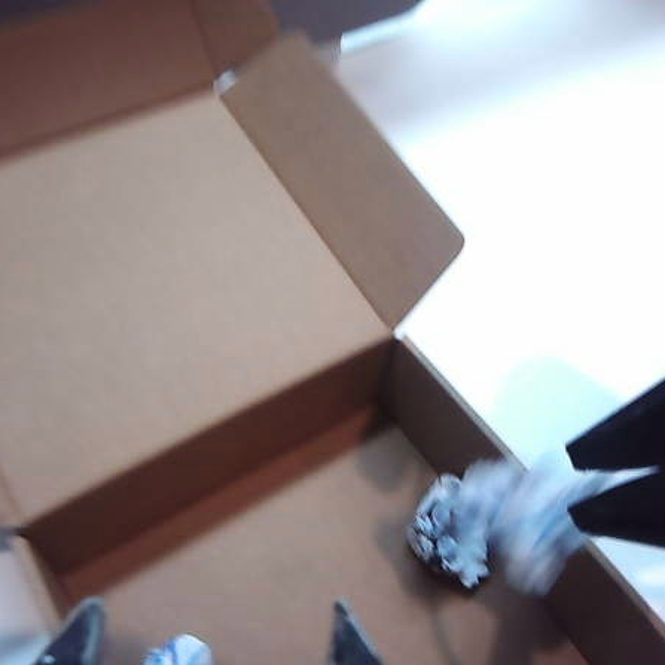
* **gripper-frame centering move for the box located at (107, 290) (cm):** left by 7.9 and down by 5.2
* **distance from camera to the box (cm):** 33.0
